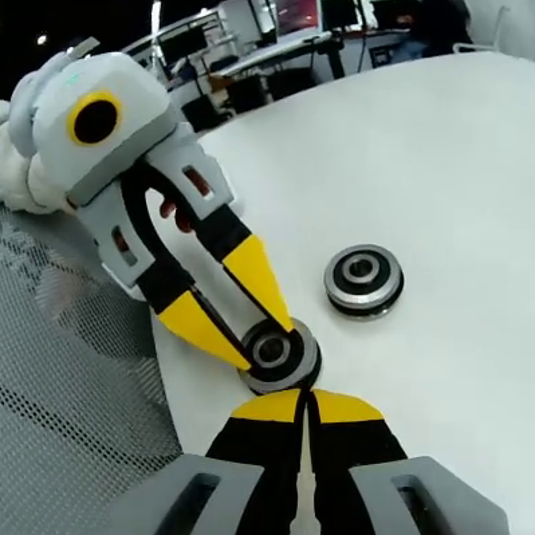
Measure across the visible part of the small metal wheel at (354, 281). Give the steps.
Real span ≈ 4.2 cm
Edges: (325, 281), (402, 281)
Apparent span = 402 − 325 = 77 px
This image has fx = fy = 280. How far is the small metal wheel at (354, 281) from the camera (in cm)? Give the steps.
Distance = focal length × real span ÷ apparent span = 280 × 4.2 ÷ 77 = 15.3 cm
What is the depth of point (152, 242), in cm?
13.5
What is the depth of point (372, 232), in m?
0.196
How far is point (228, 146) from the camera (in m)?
0.403
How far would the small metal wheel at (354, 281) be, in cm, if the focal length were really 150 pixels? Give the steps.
Distance = focal length × real span ÷ apparent span = 150 × 4.2 ÷ 77 = 8.2 cm
